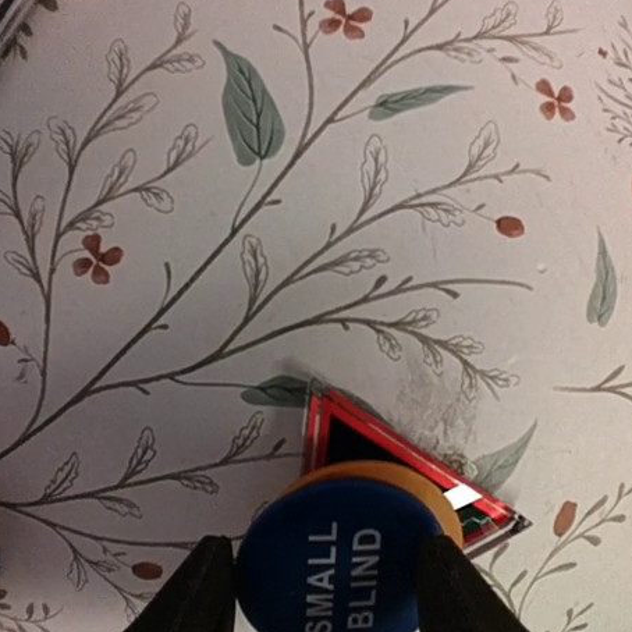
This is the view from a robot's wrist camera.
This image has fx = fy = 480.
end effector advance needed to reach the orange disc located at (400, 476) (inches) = 0.4
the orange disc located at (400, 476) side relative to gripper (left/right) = right
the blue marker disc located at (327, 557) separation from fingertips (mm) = 4
